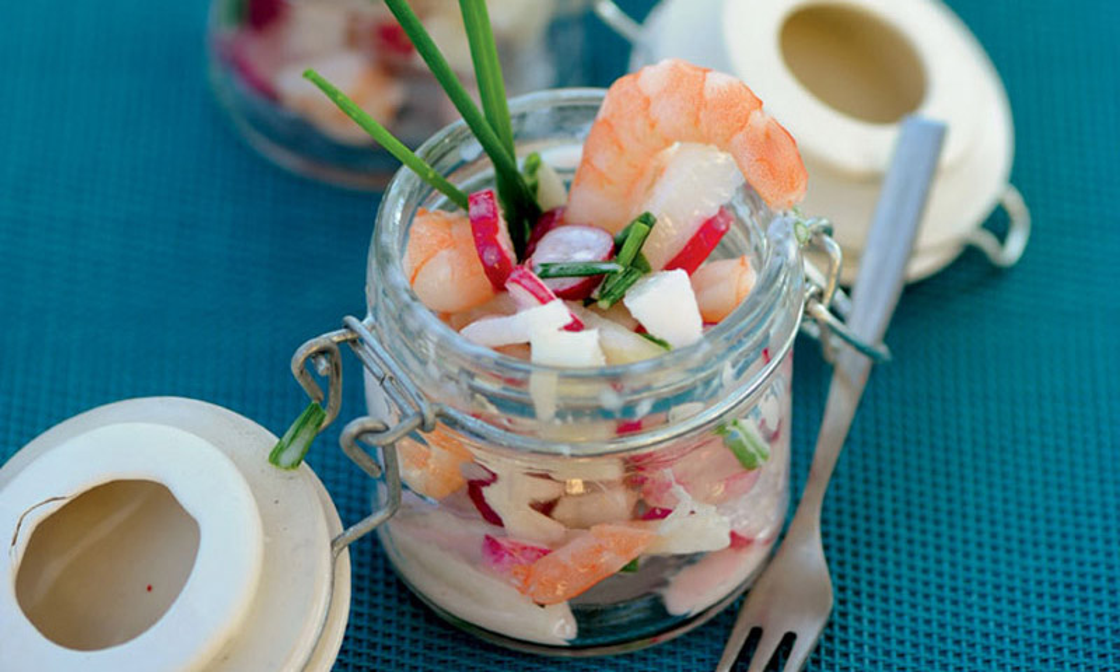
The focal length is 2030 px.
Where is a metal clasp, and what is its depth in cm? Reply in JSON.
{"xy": [364, 426], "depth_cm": 33.6}
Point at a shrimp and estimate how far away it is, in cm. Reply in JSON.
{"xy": [678, 121], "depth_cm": 34.9}
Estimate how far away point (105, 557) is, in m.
0.35
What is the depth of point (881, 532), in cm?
40.5
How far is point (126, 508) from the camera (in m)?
0.35
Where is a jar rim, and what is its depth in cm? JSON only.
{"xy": [514, 366], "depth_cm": 32.6}
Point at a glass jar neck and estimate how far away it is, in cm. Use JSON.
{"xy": [577, 392], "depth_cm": 32.8}
